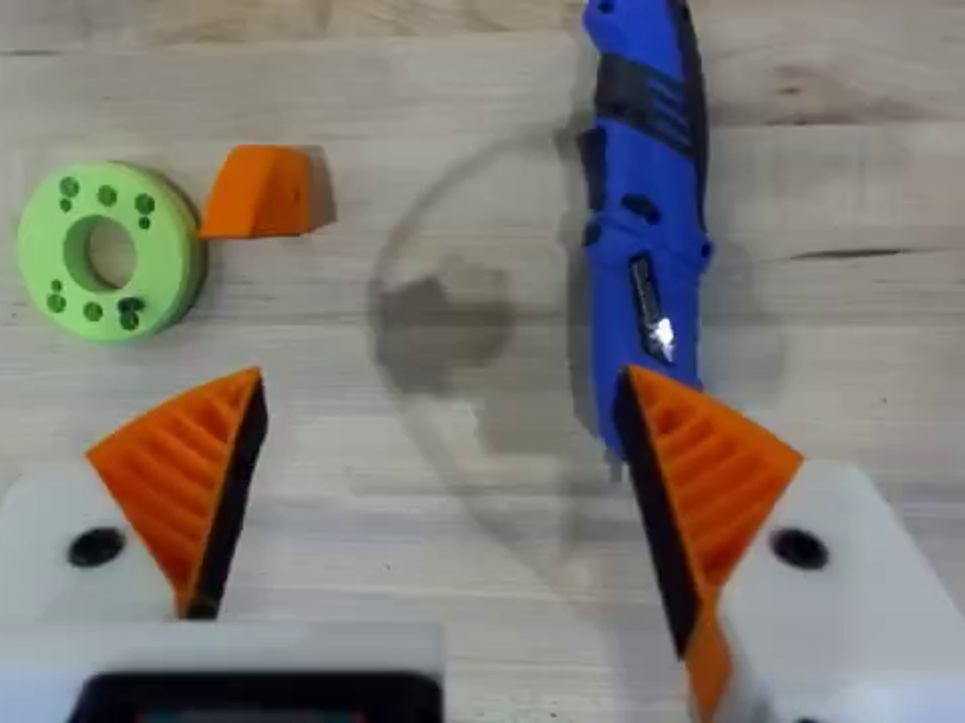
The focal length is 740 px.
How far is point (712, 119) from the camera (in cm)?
33.8
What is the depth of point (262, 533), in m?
0.398
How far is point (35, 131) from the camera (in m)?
0.371
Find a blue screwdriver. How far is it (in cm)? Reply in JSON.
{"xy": [646, 181], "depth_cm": 30.8}
